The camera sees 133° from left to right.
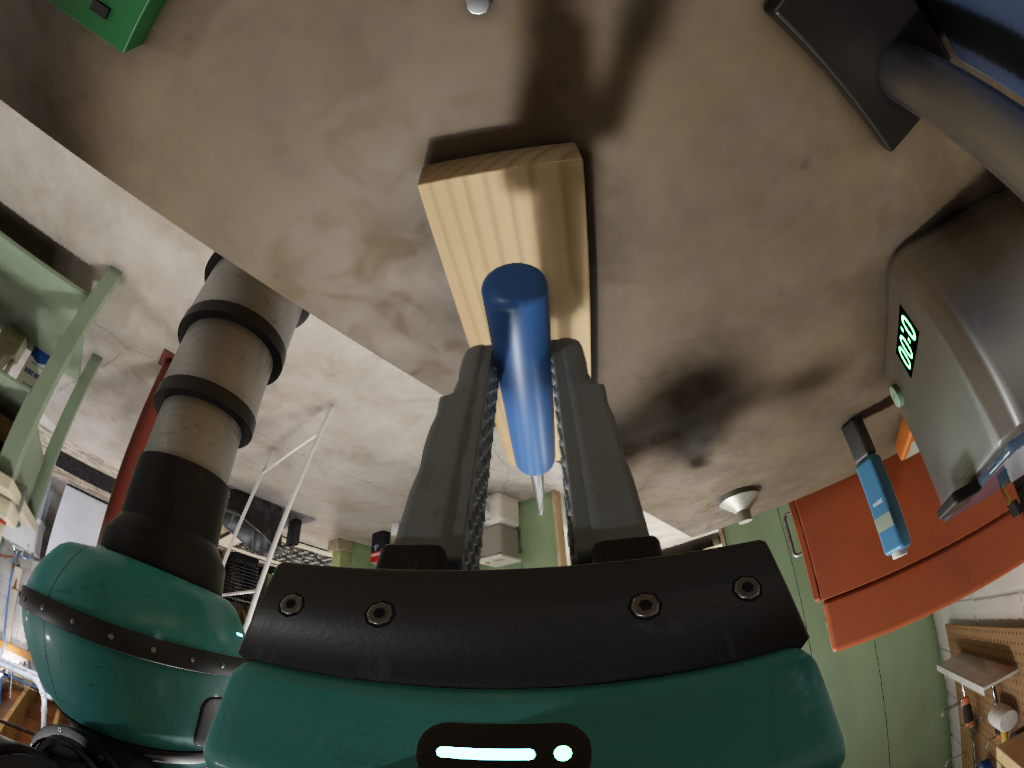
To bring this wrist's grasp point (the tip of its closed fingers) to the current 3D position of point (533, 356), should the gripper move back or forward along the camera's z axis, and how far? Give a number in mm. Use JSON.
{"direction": "back", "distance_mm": 22}

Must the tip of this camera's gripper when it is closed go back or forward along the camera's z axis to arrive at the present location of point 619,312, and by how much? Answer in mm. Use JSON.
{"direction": "forward", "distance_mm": 94}

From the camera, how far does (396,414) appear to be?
191.3 cm

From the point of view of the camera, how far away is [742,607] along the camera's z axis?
0.160 ft

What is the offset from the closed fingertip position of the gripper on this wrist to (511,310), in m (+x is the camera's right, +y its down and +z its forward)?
(-0.005, -0.013, -0.040)

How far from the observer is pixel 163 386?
336 millimetres

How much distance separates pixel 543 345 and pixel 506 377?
20 mm

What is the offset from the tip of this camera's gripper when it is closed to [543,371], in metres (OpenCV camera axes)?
(0.006, 0.004, -0.012)

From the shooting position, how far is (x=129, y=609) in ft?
0.617

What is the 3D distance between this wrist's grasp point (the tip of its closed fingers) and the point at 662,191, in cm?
11.4

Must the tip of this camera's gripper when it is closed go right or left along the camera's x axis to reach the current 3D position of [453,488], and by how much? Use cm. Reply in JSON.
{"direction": "left", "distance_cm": 1.7}

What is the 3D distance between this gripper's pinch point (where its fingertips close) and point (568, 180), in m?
0.079

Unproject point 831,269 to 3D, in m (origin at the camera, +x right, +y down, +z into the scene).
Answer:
(0.210, -0.075, 0.231)

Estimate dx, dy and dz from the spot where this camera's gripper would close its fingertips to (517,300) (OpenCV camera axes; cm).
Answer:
(-0.3, -1.6, -4.1)

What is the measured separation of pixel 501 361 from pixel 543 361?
0.014 meters

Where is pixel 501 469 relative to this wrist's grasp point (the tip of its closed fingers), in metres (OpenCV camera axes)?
(-0.062, 0.476, 2.216)

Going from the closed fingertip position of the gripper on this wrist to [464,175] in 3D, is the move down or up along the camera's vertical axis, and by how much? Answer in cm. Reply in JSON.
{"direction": "up", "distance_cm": 7.7}

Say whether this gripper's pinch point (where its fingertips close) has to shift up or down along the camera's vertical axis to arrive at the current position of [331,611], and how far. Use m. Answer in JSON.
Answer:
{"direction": "down", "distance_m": 0.042}

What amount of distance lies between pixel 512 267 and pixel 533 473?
0.378 feet

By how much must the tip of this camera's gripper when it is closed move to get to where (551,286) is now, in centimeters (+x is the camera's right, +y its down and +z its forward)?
(1.5, -4.1, 5.1)
